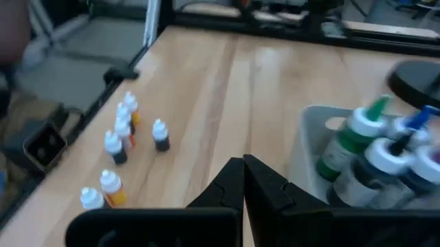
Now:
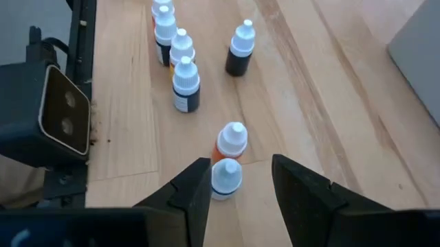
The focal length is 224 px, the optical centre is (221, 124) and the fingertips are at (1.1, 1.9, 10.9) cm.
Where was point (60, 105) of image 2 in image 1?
[44, 140]
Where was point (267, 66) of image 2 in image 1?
[185, 151]
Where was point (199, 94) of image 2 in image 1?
[126, 157]
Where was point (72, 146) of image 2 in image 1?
[40, 163]
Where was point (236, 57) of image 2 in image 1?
[155, 140]
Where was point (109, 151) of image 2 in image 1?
[60, 173]
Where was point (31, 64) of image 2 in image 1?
[41, 120]
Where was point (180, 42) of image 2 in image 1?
[119, 124]
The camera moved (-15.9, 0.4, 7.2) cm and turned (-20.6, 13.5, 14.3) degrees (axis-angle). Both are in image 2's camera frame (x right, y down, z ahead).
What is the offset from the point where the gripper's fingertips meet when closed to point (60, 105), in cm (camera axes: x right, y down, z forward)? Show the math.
In image 1: (44, 140)
Lens distortion: small
With the camera's turn undone = (44, 140) rotated by (20.6, -13.5, -14.3) degrees = (-62, 116)
Parallax in x = -62 - 60 = -122 px
Pixels from centre = -62 - 221 = -283 px
Depth = (focal length * move right - pixels from centre * move ahead) / parallax = (224 * (-15.9) - (-283) * 7.2) / (-122) = (-3561.6 - (-2037.6)) / (-122) = -1524 / (-122) = 12.5 cm
Right of the camera = (x - centre x) * depth / focal length = (60 - 221) * 12.5 / 224 = -9.0 cm
Down from the camera = (y - centre y) * depth / focal length = (105 - 124) * 12.5 / 224 = -1.1 cm
From the fingertips = (right, down, depth) - fingertips = (-9.0, -1.1, 12.5) - (1.1, 1.9, 10.9) = (-10.1, -3.0, 1.6) cm
Would the fingertips close on that exact spot? no
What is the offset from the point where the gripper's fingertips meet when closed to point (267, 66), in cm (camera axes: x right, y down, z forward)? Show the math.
In image 1: (185, 151)
Lens distortion: small
With the camera's turn undone = (185, 151) rotated by (20.6, -13.5, -14.3) degrees = (125, 85)
Parallax in x = 125 - 267 = -142 px
Pixels from centre = 125 - 221 = -96 px
Depth = (focal length * move right - pixels from centre * move ahead) / parallax = (224 * (-15.9) - (-96) * 7.2) / (-142) = (-3561.6 - (-691.2)) / (-142) = -2870.4 / (-142) = 20.2 cm
Right of the camera = (x - centre x) * depth / focal length = (267 - 221) * 20.2 / 224 = 4.1 cm
Down from the camera = (y - centre y) * depth / focal length = (66 - 124) * 20.2 / 224 = -5.2 cm
From the fingertips = (right, down, depth) - fingertips = (4.1, -5.2, 20.2) - (1.1, 1.9, 10.9) = (3.0, -7.1, 9.3) cm
Would the fingertips close on that exact spot? no
